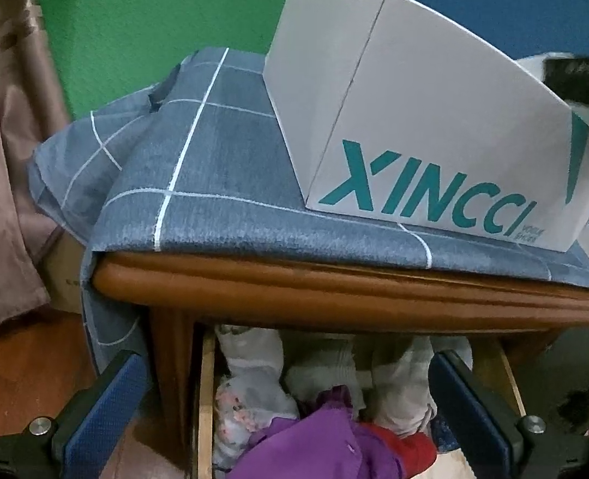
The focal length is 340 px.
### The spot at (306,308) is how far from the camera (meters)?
I'd say 0.149 m.

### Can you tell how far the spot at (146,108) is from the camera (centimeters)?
Its depth is about 42.7 cm.

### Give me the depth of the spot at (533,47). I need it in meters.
0.420 m, roughly.

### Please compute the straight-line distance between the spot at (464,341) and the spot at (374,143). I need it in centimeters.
Somewhere around 34.5 cm.

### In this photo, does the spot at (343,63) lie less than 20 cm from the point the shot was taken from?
yep

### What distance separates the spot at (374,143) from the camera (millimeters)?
Approximately 151 mm.

